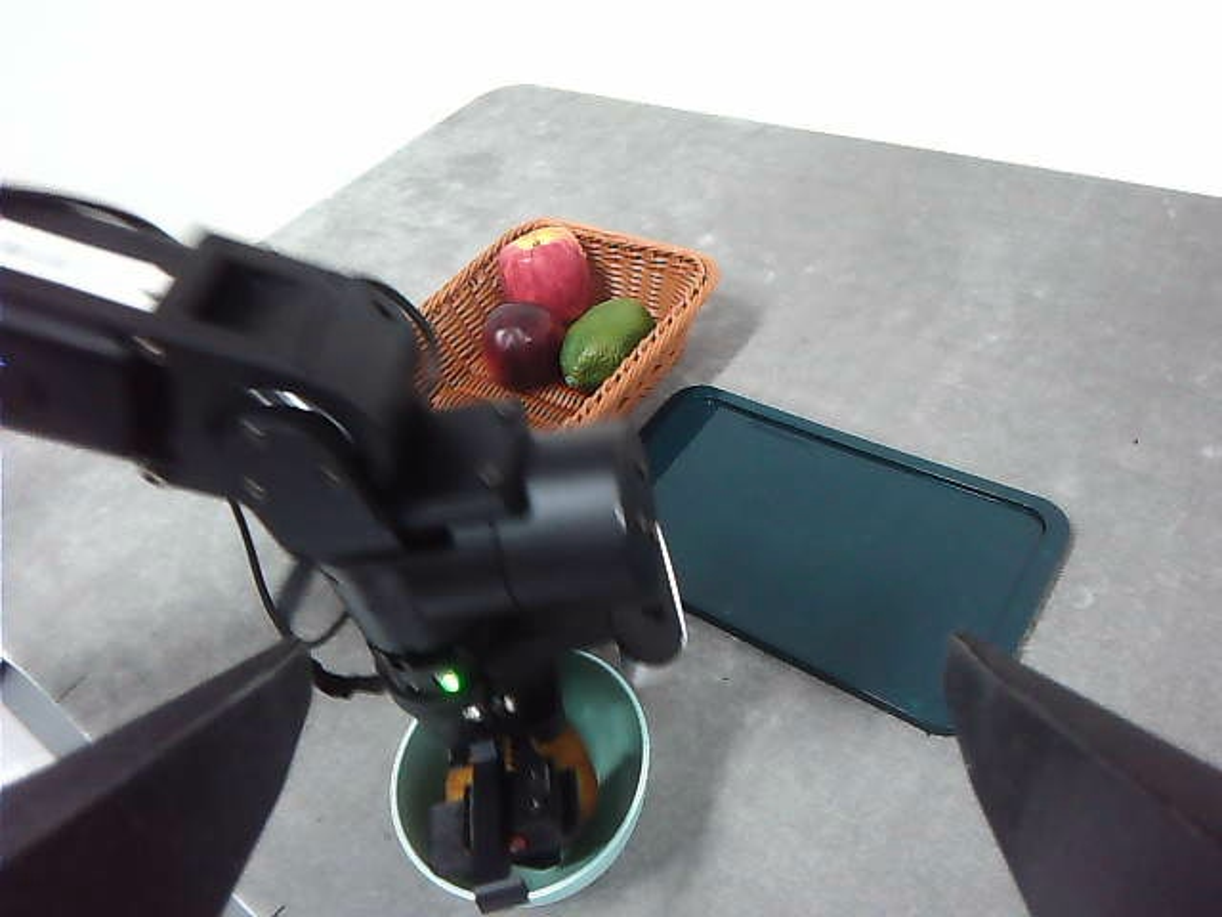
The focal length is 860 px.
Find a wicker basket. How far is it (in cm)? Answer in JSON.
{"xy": [673, 277], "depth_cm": 64.1}
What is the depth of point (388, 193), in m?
0.909
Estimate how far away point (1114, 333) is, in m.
0.593
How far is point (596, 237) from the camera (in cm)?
67.1
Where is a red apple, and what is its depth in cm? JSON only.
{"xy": [541, 266], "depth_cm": 63.8}
